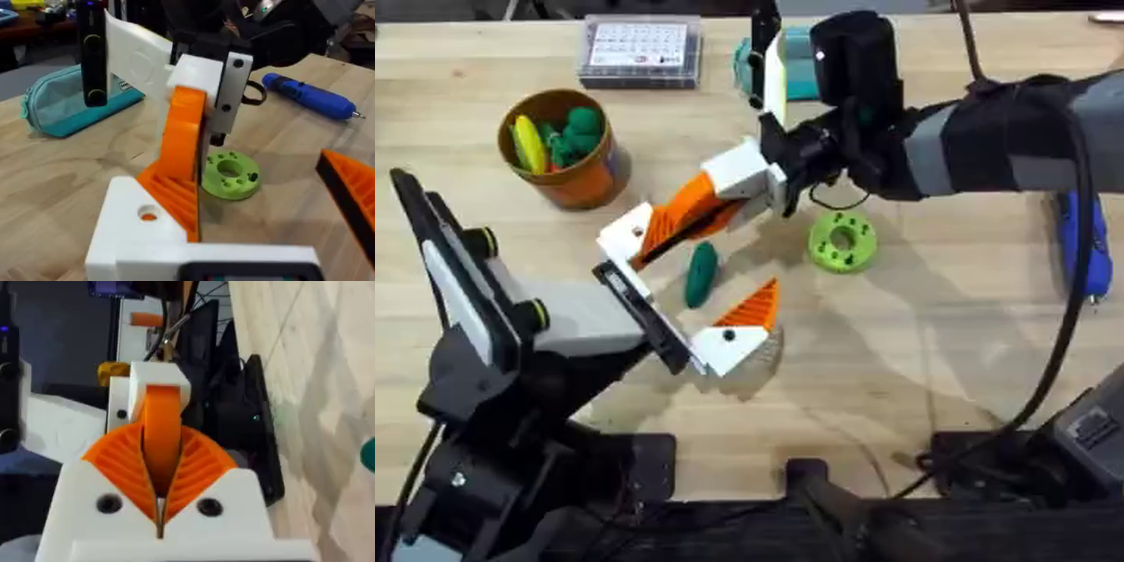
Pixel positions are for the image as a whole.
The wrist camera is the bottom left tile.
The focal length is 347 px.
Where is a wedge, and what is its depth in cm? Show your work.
Position in the image: (162, 435)
Edges: (142, 441), (180, 440)
Apparent size = √((180 − 142)² + (441 − 440)²) = 38 px
Physical size ≈ 1.7 cm
Distance = focal length × physical size / apparent size = 347 × 1.7 / 38 = 15.5 cm
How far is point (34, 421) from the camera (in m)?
0.306
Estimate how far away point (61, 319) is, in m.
1.731
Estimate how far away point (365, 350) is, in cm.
25.6
